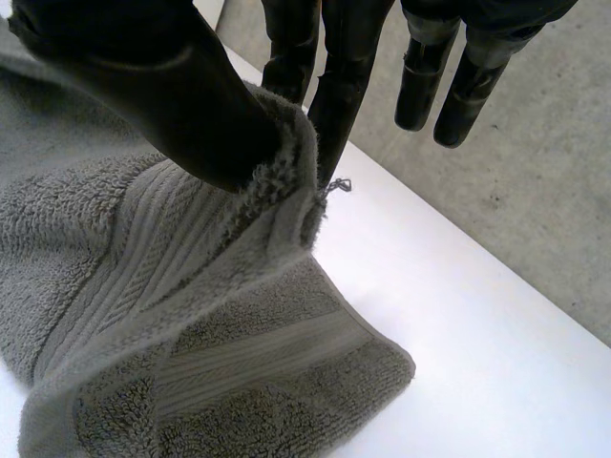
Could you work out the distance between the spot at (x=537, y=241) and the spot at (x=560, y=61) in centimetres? 26.8 centimeters
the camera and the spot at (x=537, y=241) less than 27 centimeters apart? no
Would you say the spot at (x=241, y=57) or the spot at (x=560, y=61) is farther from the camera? the spot at (x=241, y=57)
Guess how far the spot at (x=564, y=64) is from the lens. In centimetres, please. 53.6 centimeters
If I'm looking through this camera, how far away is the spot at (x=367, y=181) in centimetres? 63.4 centimeters
